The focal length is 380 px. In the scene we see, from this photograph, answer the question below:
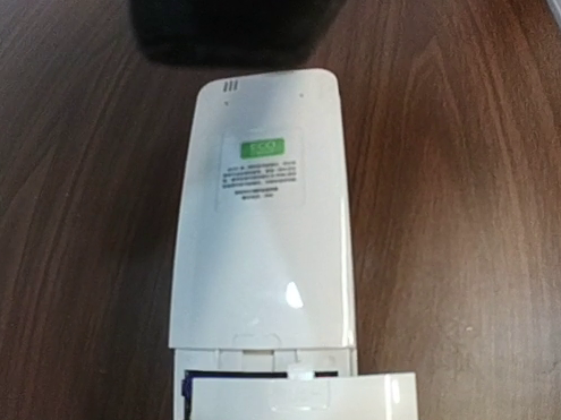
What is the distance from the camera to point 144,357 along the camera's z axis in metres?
0.119

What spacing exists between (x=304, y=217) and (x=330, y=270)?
1.8cm

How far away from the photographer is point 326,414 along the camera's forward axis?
0.075m

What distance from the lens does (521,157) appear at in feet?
0.436

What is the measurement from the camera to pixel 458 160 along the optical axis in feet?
0.447

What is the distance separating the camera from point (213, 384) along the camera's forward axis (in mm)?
82

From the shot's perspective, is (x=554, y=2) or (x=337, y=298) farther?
(x=554, y=2)

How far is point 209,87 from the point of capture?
0.491 feet

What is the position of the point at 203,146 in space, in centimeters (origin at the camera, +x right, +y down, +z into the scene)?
(-2.8, -2.3, 13.5)

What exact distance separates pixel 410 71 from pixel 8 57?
30.3cm

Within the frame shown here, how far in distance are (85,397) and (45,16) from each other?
313 mm

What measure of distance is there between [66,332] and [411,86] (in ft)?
0.580

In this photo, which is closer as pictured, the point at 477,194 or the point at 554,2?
the point at 477,194

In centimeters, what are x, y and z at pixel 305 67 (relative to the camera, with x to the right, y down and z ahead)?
(1.1, -6.7, 17.1)

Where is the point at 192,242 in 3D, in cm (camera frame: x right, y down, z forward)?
(-2.8, 1.0, 11.7)

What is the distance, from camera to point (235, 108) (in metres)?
0.141

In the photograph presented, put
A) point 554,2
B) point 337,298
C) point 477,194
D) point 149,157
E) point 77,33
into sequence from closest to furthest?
point 337,298, point 477,194, point 149,157, point 554,2, point 77,33

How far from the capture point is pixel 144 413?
11.0 centimetres

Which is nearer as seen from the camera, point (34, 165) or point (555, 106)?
point (555, 106)

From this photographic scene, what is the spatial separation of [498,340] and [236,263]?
3.43 inches

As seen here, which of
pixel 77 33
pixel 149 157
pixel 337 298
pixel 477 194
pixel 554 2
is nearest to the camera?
pixel 337 298

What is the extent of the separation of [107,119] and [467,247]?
0.567 ft

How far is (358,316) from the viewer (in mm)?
115
